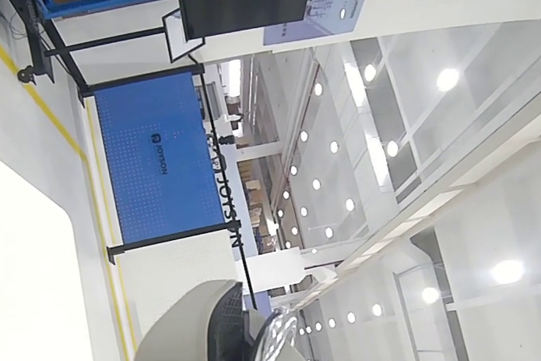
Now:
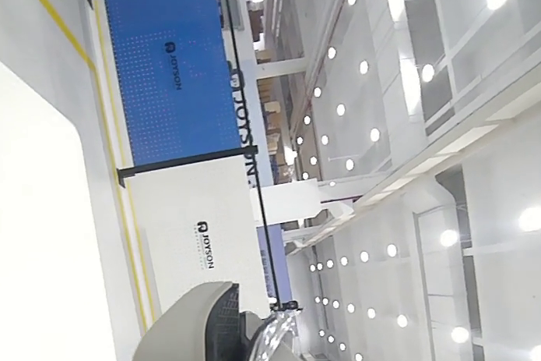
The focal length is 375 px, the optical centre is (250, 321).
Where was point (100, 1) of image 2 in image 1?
[90, 100]
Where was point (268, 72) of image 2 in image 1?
[247, 155]
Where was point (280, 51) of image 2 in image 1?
[257, 136]
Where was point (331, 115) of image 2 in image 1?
[307, 190]
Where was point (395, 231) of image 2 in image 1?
[379, 292]
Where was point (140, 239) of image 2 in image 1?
[130, 312]
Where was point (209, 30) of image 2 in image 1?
[191, 122]
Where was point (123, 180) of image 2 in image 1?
[113, 257]
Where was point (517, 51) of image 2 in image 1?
[471, 125]
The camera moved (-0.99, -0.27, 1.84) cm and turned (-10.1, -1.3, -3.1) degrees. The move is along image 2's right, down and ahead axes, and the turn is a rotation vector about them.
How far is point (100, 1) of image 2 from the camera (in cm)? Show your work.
Match in image 1: (90, 100)
Lens distortion: too large to triangulate
Estimated depth ≈ 293.4 cm
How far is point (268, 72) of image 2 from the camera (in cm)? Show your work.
Match in image 1: (247, 155)
Lens distortion: too large to triangulate
Estimated depth ≈ 868.3 cm
